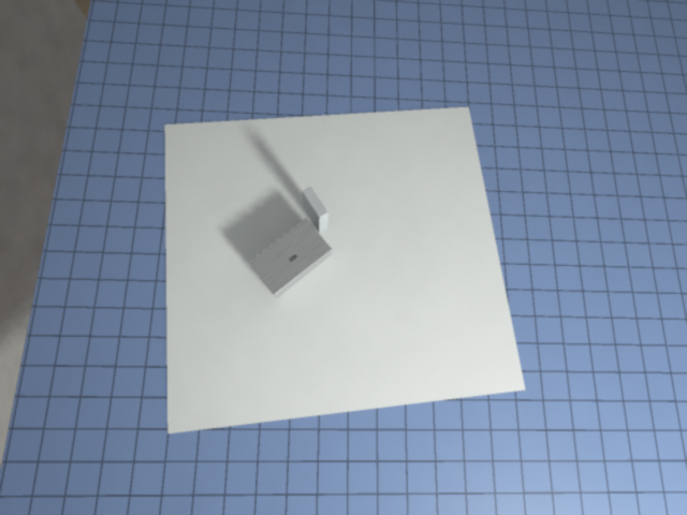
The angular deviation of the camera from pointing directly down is 14 degrees.
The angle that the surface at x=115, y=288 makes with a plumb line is 90 degrees.
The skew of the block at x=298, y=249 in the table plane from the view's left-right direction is 40 degrees.
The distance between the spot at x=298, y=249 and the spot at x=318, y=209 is 1.9 inches.
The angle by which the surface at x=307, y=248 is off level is 0 degrees.
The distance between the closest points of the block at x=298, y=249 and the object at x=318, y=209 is 0.2 inches.
